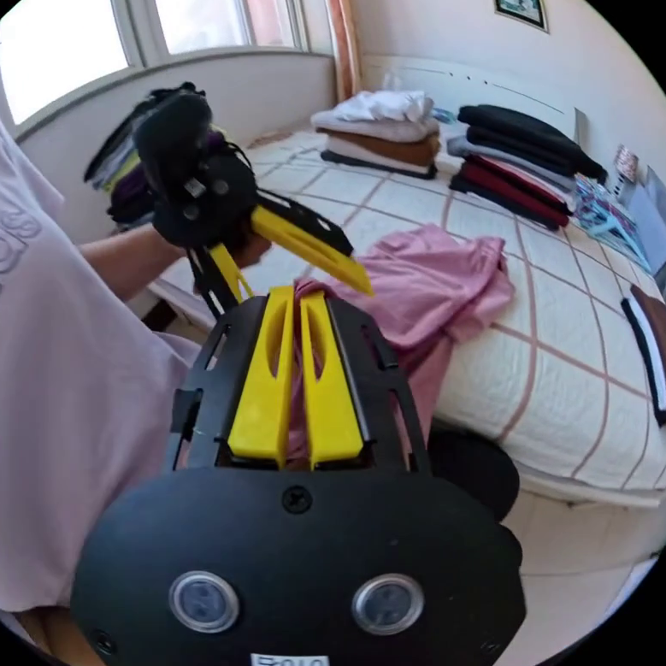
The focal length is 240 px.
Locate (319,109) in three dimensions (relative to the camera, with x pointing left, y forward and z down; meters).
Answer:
(0.045, 1.379, -1.727)

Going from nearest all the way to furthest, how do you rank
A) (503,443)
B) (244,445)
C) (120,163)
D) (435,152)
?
(244,445)
(503,443)
(120,163)
(435,152)

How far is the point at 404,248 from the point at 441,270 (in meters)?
0.075

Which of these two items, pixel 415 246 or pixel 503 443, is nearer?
pixel 503 443

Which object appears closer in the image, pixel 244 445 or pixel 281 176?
pixel 244 445

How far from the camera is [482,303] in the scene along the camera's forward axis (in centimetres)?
33.1

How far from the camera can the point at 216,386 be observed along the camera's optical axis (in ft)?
0.233

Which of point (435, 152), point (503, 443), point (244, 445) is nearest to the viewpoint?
point (244, 445)

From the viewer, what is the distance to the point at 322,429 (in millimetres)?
67

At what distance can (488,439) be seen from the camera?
28.5 centimetres

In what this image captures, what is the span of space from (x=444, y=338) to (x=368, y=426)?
291 mm

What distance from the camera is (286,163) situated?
0.746 meters

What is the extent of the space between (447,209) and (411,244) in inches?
9.92

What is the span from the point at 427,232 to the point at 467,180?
0.353 meters

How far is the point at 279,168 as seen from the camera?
720 mm

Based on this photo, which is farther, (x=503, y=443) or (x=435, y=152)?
(x=435, y=152)

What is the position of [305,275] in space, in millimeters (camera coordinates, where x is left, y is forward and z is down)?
(47, 413, -101)

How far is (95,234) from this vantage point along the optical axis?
0.615 meters

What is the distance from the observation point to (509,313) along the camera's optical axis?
13.32 inches

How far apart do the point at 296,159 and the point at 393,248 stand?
68.0cm

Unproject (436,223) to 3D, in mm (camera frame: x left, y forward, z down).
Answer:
(-240, 488, -242)

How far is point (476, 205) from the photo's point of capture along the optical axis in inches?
21.57

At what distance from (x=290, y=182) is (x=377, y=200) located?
0.288 meters
